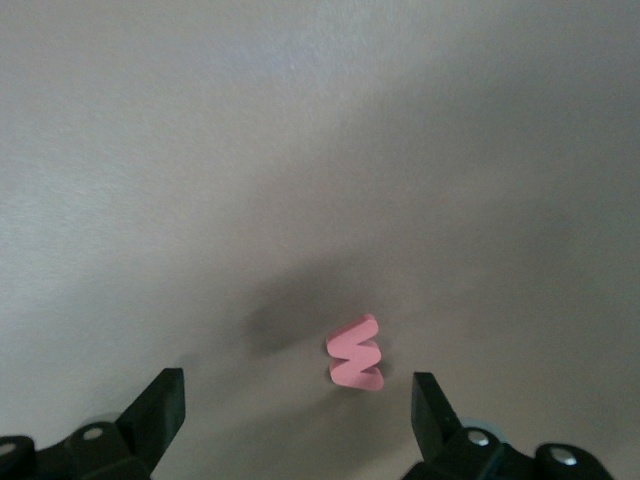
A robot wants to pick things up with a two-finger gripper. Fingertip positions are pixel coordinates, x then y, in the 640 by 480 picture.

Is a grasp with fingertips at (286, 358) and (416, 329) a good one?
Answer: Yes

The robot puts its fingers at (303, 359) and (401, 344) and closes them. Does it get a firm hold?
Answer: Yes

